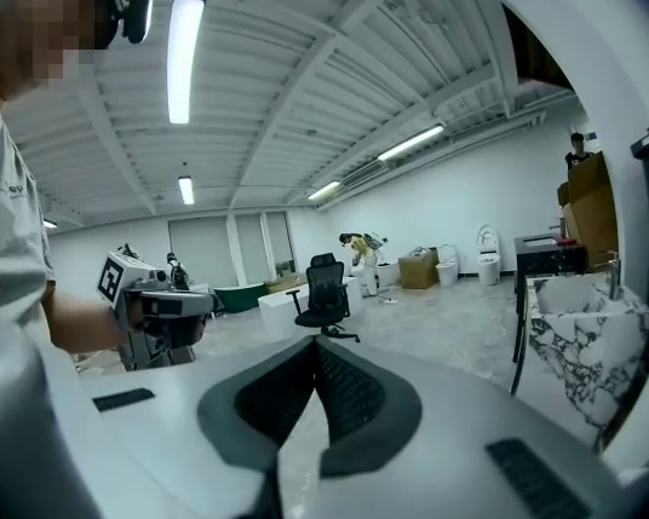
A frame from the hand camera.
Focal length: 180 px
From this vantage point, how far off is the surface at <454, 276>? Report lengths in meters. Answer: 3.075 m
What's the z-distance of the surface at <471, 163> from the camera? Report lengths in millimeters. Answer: 2628 mm
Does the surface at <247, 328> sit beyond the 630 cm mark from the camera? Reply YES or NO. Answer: NO
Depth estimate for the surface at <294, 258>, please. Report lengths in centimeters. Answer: 502.1 cm
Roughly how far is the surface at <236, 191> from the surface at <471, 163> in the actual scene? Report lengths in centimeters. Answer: 473.1 cm
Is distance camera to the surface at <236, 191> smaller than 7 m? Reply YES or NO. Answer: YES
